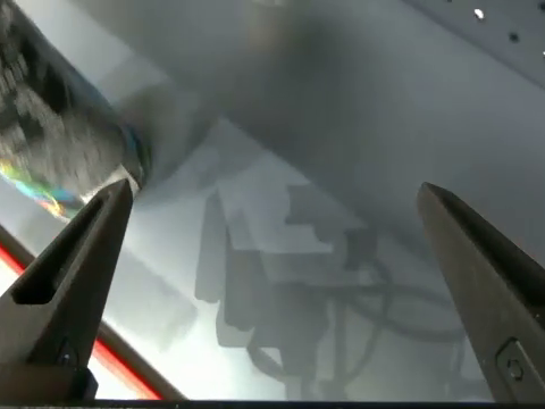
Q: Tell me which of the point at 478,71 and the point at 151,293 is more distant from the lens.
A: the point at 478,71
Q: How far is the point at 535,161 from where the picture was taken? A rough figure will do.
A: 261mm
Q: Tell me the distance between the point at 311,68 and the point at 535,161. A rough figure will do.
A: 166mm
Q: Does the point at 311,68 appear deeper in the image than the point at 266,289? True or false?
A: true
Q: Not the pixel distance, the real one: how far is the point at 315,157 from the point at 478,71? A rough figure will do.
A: 140mm
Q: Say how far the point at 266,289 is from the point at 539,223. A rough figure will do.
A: 183mm
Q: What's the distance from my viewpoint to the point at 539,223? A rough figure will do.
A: 249mm
